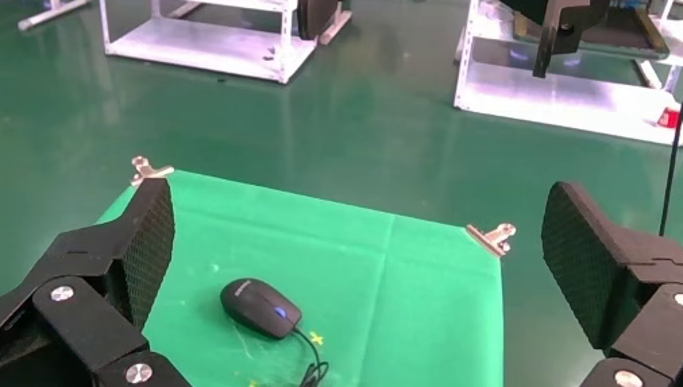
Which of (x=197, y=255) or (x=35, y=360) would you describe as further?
(x=197, y=255)

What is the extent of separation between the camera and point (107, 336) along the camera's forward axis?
0.095 m

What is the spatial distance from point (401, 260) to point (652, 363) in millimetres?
722

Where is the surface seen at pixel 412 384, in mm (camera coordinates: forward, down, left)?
(654, 208, -77)

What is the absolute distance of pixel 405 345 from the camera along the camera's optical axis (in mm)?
695

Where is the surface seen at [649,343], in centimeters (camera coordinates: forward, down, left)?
(9.6, 2.4, -4.9)

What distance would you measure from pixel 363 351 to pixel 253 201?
30.5 cm

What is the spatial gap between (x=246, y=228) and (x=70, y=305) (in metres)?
0.738

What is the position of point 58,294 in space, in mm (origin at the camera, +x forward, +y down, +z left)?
(104, 18, 51)

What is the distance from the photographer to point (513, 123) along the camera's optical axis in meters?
2.450

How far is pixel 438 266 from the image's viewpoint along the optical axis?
2.640 feet

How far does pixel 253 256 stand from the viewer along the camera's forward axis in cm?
79.2

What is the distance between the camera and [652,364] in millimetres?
91

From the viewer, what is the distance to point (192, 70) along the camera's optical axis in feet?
8.812

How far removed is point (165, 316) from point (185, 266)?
0.276 feet

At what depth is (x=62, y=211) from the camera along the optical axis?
1842 millimetres

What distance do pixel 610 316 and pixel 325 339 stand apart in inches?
23.24

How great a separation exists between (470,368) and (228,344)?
0.275m

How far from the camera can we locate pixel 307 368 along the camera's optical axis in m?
0.658
